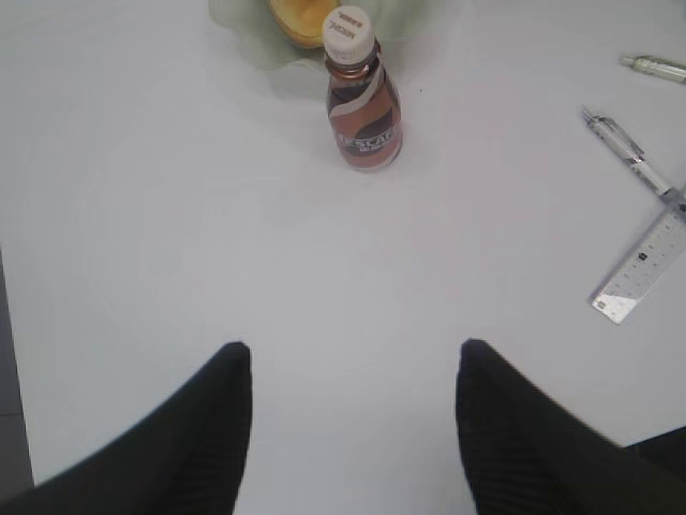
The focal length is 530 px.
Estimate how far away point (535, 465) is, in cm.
7.5
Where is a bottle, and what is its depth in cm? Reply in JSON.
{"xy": [362, 104], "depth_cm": 37.3}
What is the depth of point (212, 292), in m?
0.47
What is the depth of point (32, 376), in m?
0.47
